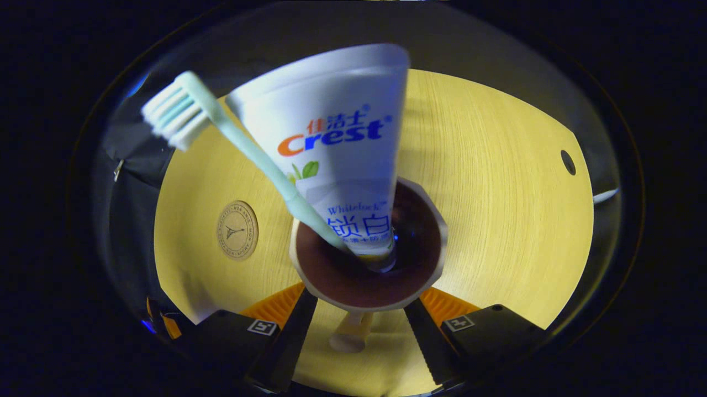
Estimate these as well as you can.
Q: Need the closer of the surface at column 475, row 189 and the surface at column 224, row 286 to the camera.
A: The surface at column 475, row 189.
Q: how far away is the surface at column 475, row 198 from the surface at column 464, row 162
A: 4.9 cm.
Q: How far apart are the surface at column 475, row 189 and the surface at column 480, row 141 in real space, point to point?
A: 7.6 cm.
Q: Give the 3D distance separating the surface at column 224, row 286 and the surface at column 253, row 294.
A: 7.1 cm.
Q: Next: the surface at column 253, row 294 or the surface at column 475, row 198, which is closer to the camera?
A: The surface at column 475, row 198.
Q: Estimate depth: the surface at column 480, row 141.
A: 17.2 cm.
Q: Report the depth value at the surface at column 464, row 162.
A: 17.2 cm.
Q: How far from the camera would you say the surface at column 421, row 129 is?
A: 18.9 cm.
